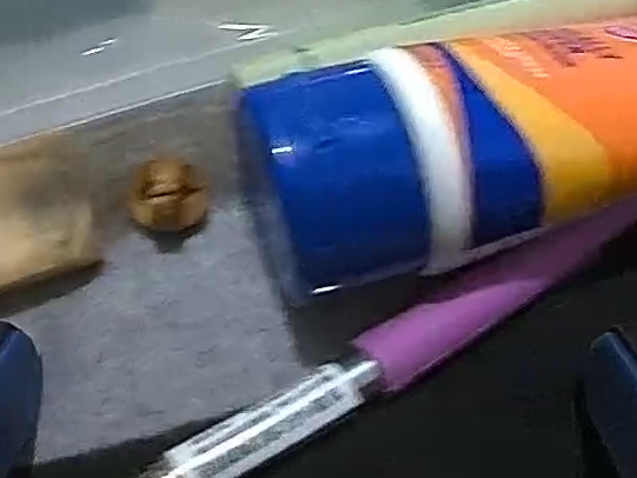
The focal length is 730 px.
Horizontal move in the image needed to bring the blue cap at [336, 174] to the brass screw: left.
the on-screen vertical direction for getting the brass screw to the purple-handled paw-shaped opener is down
The vertical direction in the picture that takes the blue cap at [336, 174] to the purple-handled paw-shaped opener is down.
